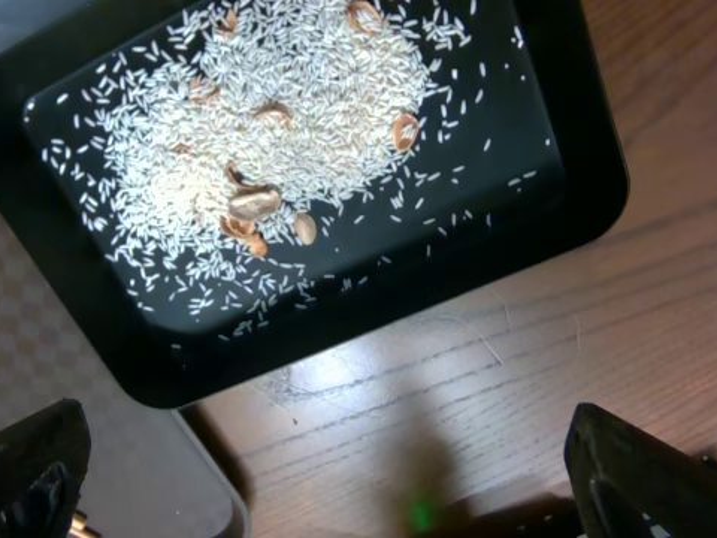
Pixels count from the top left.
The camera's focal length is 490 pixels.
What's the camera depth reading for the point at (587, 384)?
31.2 centimetres
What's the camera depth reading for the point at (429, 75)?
24.1 centimetres
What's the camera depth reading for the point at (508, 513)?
34.7 centimetres
